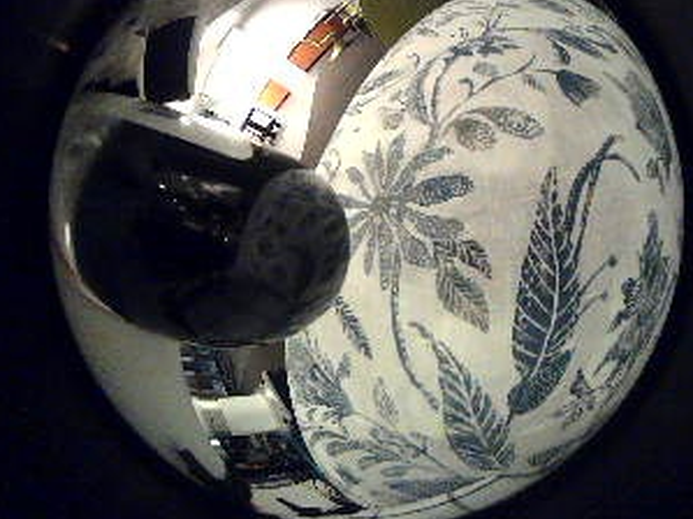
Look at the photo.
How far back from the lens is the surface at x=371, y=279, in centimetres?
10.6
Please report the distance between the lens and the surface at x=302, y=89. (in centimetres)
254.4
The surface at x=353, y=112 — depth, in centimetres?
13.1
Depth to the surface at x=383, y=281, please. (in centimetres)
10.0
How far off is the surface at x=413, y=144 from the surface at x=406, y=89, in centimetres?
6.0
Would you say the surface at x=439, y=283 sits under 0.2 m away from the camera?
Yes
